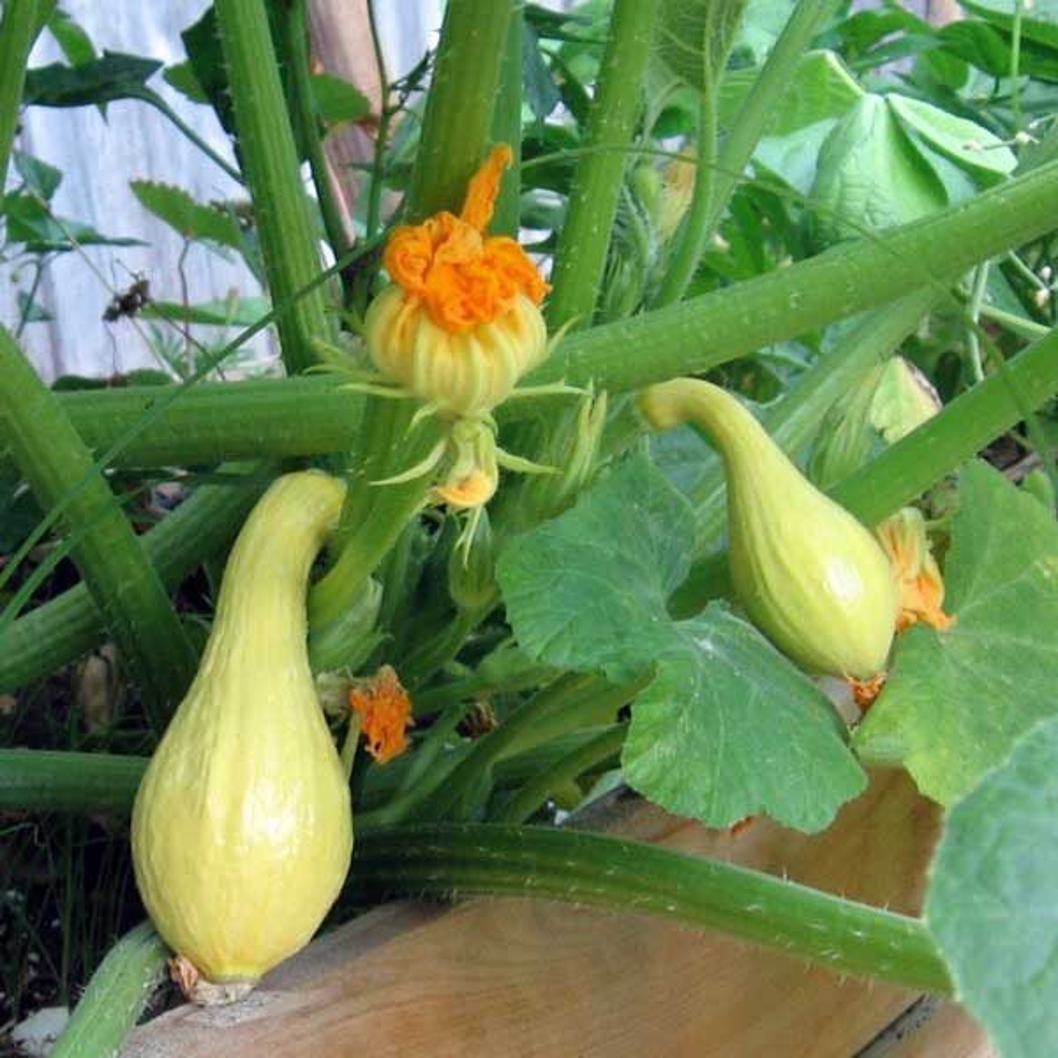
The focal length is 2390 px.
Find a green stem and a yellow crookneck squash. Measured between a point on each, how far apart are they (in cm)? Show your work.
Green stem: at (651, 893), depth ≈ 88.4 cm
Yellow crookneck squash: at (249, 769), depth ≈ 78.7 cm
Offset in the image plane ≈ 14.8 cm
Depth offset = 88.4 − 78.7 = 9.7 cm
Straight-line distance = √(offset in the image plane² + depth offset²) = √(14.8² + 9.7²) = 17.7 cm
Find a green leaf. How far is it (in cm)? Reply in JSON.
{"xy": [699, 663], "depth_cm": 83.1}
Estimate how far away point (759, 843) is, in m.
1.078
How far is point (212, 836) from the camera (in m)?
0.783
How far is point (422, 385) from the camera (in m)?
0.699
